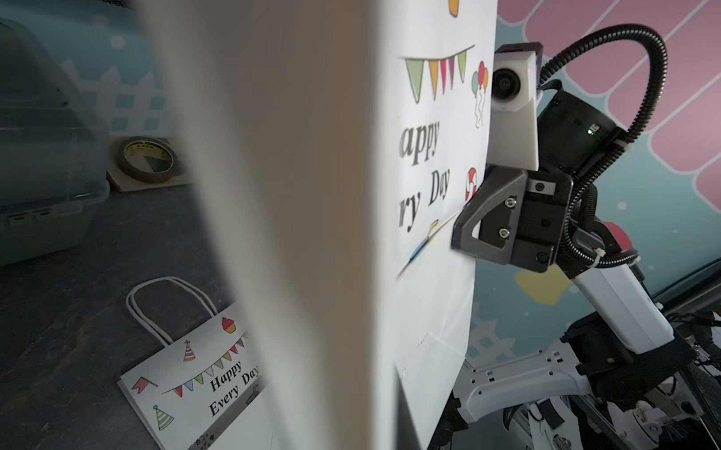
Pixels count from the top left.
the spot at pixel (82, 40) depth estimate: 45.5 cm
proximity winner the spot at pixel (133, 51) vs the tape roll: the spot at pixel (133, 51)
